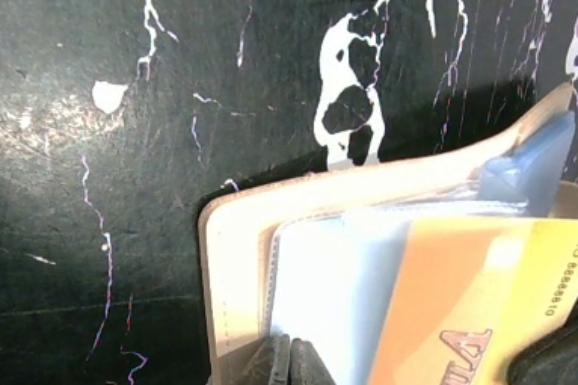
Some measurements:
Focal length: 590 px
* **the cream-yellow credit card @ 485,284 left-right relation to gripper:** right
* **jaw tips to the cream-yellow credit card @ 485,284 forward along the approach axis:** 1.3 cm
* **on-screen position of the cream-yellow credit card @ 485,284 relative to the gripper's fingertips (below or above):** above
